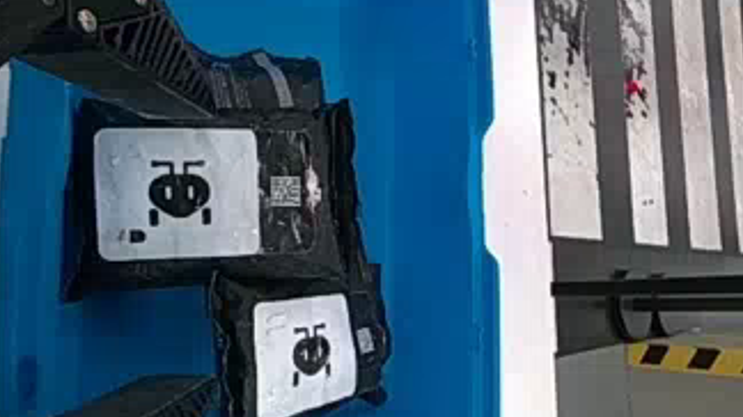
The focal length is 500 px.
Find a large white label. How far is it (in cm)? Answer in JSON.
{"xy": [177, 202], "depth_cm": 19.6}
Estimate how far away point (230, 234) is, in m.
0.206
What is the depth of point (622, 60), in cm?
241.1
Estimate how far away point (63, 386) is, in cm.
20.8
